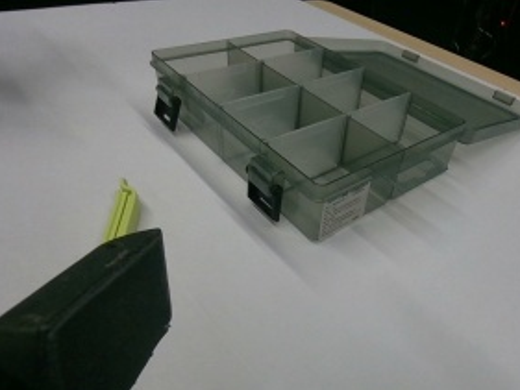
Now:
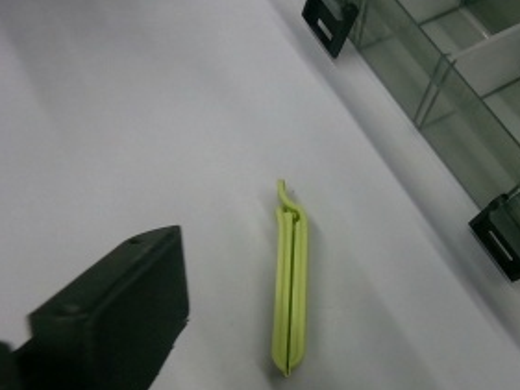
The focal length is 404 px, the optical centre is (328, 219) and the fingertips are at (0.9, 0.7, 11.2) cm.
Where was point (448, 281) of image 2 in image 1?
[234, 228]
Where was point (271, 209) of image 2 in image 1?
[116, 200]
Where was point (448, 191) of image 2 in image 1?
[238, 185]
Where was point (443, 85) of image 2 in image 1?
[222, 123]
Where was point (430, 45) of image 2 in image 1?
[209, 102]
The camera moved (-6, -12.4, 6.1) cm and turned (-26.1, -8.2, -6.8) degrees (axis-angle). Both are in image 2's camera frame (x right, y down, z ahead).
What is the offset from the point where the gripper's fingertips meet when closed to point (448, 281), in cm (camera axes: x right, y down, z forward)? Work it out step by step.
Match in image 1: (234, 228)
Lens distortion: small
Corrected for the turn = (234, 228) rotated by (26.1, 8.2, 6.8) degrees = (299, 25)
Parallax in y = 25 - 281 = -256 px
Pixels from centre = 25 - 219 = -194 px
Depth = (focal length * move down - pixels from centre * move ahead) / parallax = (404 * (-12.4) - (-194) * 6.1) / (-256) = (-5009.6 - (-1183.4)) / (-256) = -3826.2 / (-256) = 14.9 cm
Right of the camera = (x - centre x) * depth / focal length = (448 - 328) * 14.9 / 404 = 4.4 cm
Down from the camera = (y - centre y) * depth / focal length = (281 - 219) * 14.9 / 404 = 2.3 cm
Offset = (right, down, depth) - fingertips = (4.4, 2.3, 14.9) - (0.9, 0.7, 11.2) = (3.5, 1.6, 3.7) cm
Is that point where the fingertips would close? no
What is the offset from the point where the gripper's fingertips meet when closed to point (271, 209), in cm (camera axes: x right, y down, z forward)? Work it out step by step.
Match in image 1: (116, 200)
Lens distortion: small
Corrected for the turn = (116, 200) rotated by (26.1, 8.2, 6.8) degrees = (176, -20)
Parallax in y = -20 - 209 = -229 px
Pixels from centre = -20 - 219 = -239 px
Depth = (focal length * move down - pixels from centre * move ahead) / parallax = (404 * (-12.4) - (-239) * 6.1) / (-229) = (-5009.6 - (-1457.9)) / (-229) = -3551.7 / (-229) = 15.5 cm
Right of the camera = (x - centre x) * depth / focal length = (271 - 328) * 15.5 / 404 = -2.2 cm
Down from the camera = (y - centre y) * depth / focal length = (209 - 219) * 15.5 / 404 = -0.4 cm
Offset = (right, down, depth) - fingertips = (-2.2, -0.4, 15.5) - (0.9, 0.7, 11.2) = (-3.1, -1.1, 4.3) cm
Is that point where the fingertips would close? no
